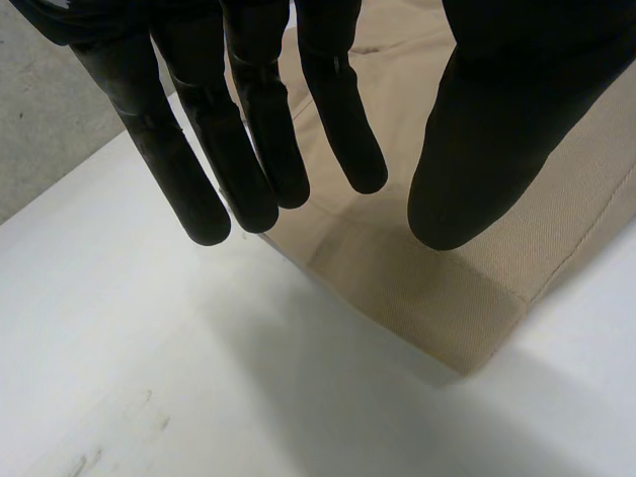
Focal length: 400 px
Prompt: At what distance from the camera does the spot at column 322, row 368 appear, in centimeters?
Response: 17.4 cm

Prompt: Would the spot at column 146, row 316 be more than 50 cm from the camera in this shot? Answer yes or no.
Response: No

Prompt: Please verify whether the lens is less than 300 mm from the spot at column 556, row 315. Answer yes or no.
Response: Yes

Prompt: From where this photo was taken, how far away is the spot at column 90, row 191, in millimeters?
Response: 502 mm

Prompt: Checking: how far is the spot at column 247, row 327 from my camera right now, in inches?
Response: 8.3 in

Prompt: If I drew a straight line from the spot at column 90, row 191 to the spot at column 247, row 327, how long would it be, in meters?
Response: 0.399 m

